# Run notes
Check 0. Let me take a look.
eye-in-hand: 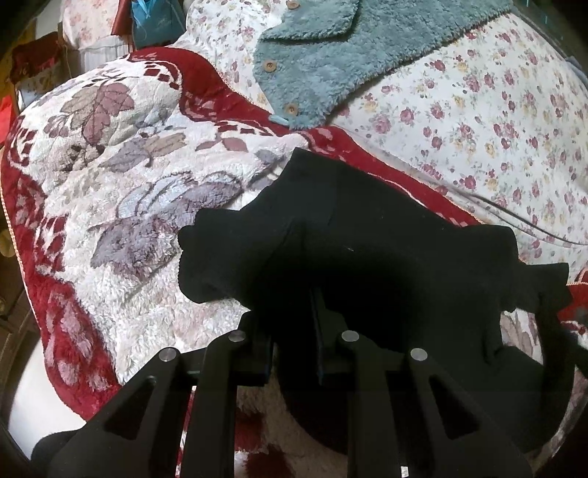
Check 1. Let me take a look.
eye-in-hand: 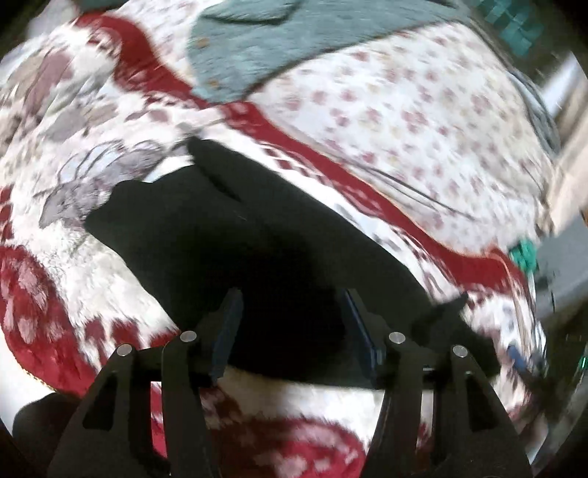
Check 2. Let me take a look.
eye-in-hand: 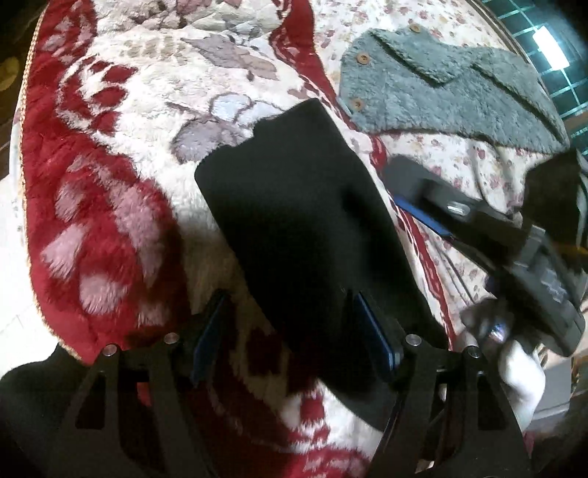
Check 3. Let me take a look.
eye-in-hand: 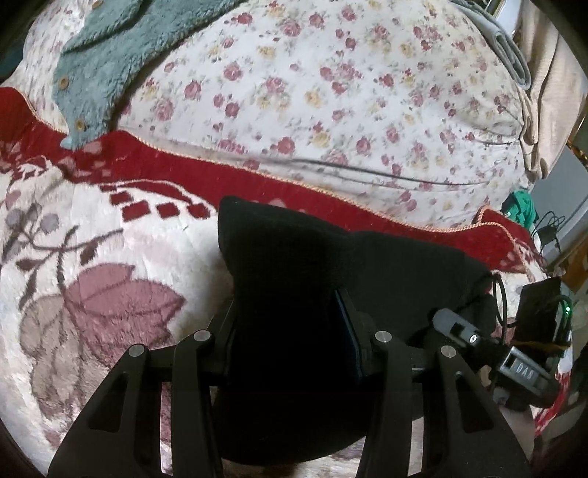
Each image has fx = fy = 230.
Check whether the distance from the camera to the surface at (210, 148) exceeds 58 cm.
No.
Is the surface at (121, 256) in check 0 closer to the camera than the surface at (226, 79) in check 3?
Yes.
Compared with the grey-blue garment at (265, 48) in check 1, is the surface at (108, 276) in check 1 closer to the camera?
Yes.
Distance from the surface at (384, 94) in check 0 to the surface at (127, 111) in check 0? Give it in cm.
44.5 cm.
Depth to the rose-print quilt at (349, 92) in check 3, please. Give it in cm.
28.2 cm.
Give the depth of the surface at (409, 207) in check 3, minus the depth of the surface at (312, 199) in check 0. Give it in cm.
17.4 cm.
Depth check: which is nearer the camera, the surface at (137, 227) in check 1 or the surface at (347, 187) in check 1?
The surface at (137, 227) in check 1.
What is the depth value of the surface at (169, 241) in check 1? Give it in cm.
14.7 cm.
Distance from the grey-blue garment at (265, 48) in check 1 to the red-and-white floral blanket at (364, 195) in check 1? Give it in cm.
34.1 cm.
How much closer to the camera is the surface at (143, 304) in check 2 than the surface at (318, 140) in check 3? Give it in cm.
21.1 cm.
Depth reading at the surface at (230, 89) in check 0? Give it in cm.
40.5 cm.
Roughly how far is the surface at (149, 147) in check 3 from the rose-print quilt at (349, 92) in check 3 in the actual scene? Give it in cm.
31.0 cm.
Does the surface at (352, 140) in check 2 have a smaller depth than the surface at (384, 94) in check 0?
Yes.
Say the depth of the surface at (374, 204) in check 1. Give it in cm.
37.7 cm.
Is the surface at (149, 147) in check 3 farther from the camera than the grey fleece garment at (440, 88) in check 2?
No.
